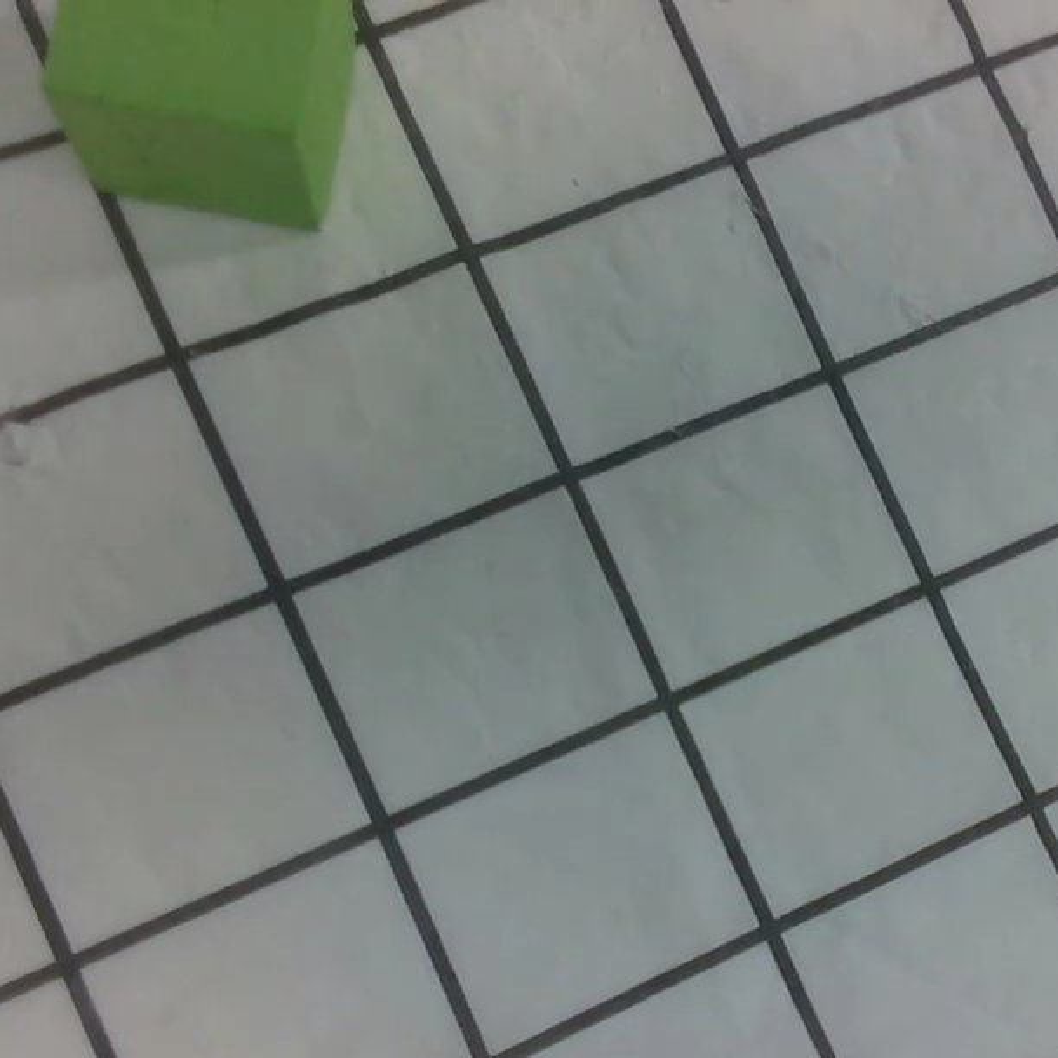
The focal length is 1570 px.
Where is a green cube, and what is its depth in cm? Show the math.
Location: (200, 105)
Opposite edges: (54, 115), (347, 115)
Size in pixels = 347 - 54 = 293 px
Real size: about 4.1 cm
Depth = focal length * real size / size in pixels = 1570 * 4.1 / 293 = 22.0 cm
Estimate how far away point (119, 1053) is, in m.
0.223
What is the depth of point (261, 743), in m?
0.232
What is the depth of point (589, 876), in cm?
23.7
